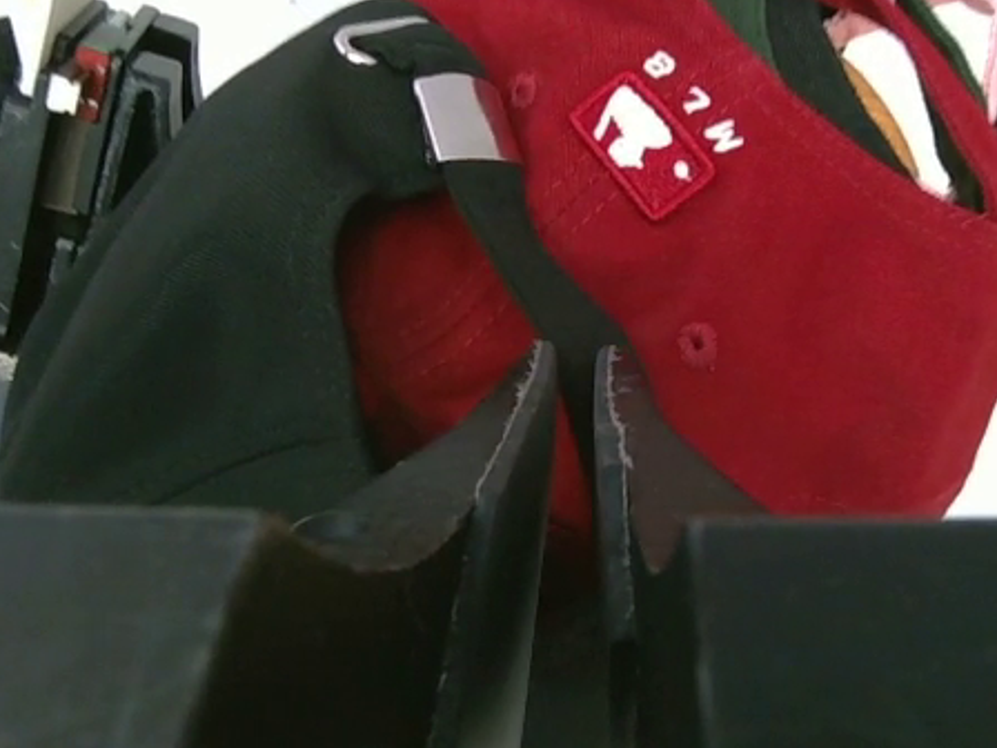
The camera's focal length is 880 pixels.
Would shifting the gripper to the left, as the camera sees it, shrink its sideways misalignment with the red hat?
No
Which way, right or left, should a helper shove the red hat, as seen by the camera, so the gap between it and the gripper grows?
Right
